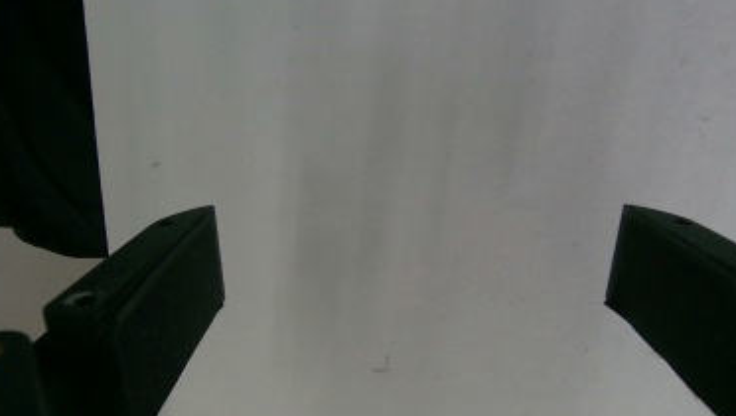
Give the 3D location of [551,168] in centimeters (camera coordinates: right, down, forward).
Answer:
(6.2, -1.3, 14.3)

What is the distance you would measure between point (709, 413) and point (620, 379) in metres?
0.040

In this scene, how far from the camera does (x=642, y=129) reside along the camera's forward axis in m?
0.139

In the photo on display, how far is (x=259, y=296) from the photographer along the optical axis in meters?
0.157

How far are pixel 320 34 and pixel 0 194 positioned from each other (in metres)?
0.261

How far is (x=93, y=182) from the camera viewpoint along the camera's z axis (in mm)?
271

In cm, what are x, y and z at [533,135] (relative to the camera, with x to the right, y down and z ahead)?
(5.5, -2.4, 14.0)

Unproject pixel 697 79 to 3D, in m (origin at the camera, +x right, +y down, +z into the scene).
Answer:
(0.106, -0.041, 0.134)

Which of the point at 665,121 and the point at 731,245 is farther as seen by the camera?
the point at 665,121

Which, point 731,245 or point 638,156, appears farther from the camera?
point 638,156

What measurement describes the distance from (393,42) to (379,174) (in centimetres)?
4.3

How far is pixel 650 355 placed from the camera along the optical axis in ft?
0.526

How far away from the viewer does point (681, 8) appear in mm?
129

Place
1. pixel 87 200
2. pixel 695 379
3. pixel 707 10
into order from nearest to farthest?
1. pixel 695 379
2. pixel 707 10
3. pixel 87 200

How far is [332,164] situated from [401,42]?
1.77 inches

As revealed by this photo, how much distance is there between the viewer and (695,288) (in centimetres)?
7.3

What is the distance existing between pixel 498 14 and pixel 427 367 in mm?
126

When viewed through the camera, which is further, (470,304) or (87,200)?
(87,200)

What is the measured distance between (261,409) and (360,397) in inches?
1.54

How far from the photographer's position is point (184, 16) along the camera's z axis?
0.133 metres

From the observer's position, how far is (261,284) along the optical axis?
0.156m

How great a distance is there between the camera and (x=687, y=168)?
0.465 ft

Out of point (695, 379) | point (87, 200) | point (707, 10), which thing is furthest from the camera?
point (87, 200)
